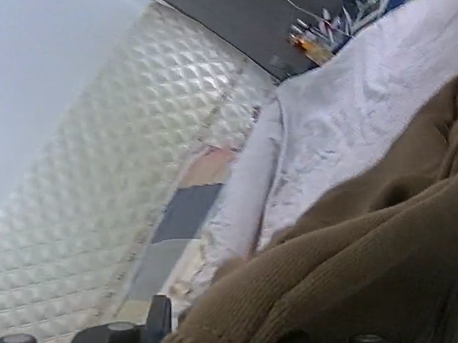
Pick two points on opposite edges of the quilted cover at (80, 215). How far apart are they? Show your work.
Real size ≈ 37.5 cm
Edges: (26, 174), (137, 258)
Size in pixels = √((137 − 26)² + (258 − 174)²) = 139 px
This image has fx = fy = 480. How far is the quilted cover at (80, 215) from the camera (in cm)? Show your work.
Depth = focal length × real size / size in pixels = 480 × 37.5 / 139 = 129.5 cm
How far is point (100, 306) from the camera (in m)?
1.19
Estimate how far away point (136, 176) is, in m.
1.31
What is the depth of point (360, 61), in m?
0.92
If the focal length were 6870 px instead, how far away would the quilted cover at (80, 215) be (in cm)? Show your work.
Depth = focal length × real size / size in pixels = 6870 × 37.5 / 139 = 1853.4 cm
